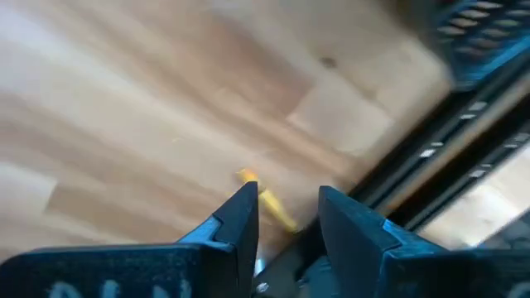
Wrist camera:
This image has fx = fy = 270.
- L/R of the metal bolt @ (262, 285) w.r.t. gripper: left
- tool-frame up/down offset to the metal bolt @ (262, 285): down 6.1 in
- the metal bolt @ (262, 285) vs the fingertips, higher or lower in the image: lower
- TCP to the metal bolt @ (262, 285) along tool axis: 3.7 in
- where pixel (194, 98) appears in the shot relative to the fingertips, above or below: above
